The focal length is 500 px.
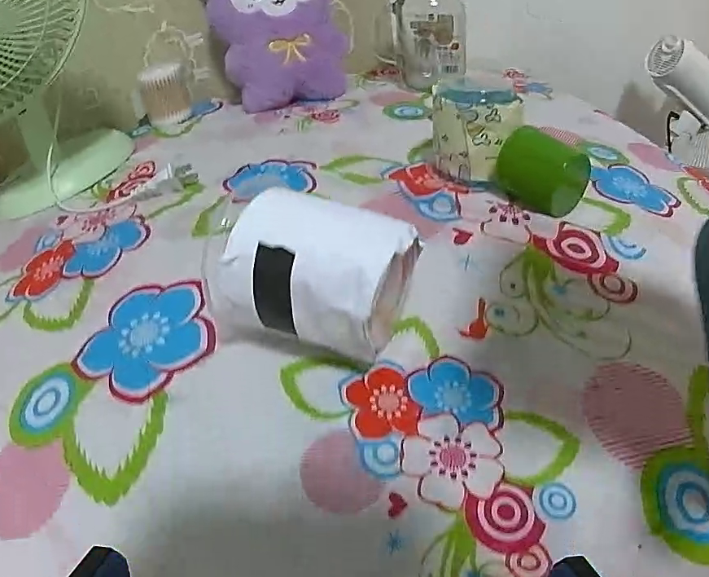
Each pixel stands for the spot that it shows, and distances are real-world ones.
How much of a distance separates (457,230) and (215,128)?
0.33 meters

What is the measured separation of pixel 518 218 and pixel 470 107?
3.29 inches

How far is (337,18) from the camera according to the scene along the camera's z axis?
59.8 cm

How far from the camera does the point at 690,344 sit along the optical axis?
8.93 inches

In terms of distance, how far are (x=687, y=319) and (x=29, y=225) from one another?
1.759 ft

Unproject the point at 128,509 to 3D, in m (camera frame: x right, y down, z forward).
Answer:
(-0.095, 0.088, 0.178)

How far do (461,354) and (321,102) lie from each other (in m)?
0.42

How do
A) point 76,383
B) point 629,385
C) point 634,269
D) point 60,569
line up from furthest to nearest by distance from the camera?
point 634,269 → point 76,383 → point 629,385 → point 60,569

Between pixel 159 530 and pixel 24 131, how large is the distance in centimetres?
47.8

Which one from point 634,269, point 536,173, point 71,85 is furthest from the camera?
point 71,85

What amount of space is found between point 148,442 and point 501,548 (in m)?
0.16

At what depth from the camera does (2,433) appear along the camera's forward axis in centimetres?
21.6

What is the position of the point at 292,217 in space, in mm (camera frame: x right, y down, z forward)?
(-25, -30, 209)

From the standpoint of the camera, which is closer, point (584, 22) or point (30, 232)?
point (30, 232)

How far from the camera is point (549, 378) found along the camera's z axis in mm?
216

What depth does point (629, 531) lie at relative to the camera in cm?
15.3

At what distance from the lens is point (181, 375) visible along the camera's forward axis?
0.774 feet

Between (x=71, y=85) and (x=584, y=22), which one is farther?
(x=584, y=22)

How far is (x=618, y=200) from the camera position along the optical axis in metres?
0.34

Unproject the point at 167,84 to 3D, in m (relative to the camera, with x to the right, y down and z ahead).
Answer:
(-0.211, -0.252, 0.530)

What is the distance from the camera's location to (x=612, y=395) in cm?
20.5

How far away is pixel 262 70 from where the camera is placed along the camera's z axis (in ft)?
1.69

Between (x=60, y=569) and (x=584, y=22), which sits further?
(x=584, y=22)
